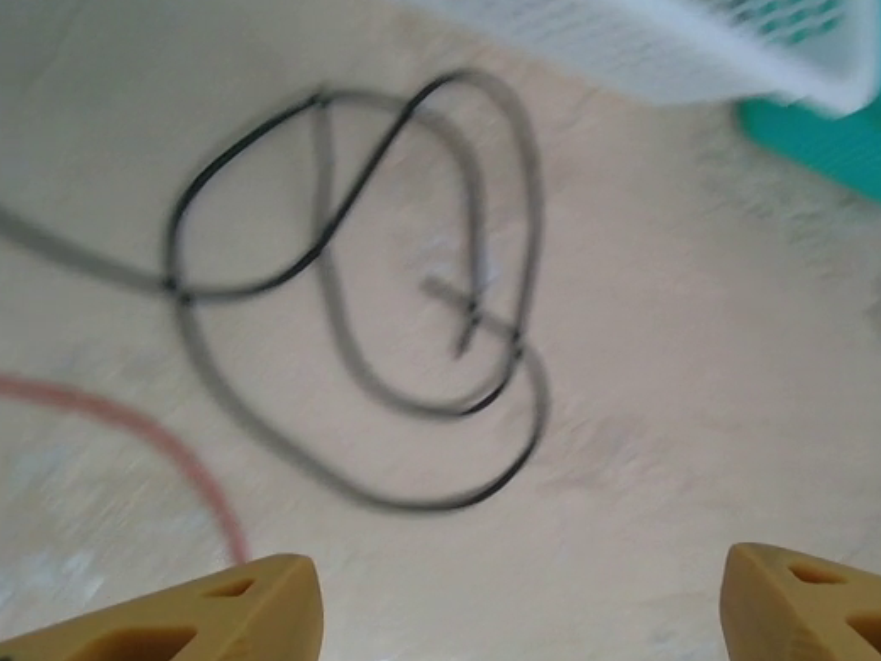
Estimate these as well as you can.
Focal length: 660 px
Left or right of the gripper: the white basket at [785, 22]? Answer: Compared with the jaws, the white basket at [785, 22] is off to the right.
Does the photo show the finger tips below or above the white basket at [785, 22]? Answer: In the photo, the finger tips are below the white basket at [785, 22].
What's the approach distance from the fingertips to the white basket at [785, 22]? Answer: Looking down the gripper's axis, the fingertips are behind the white basket at [785, 22] by 284 millimetres.
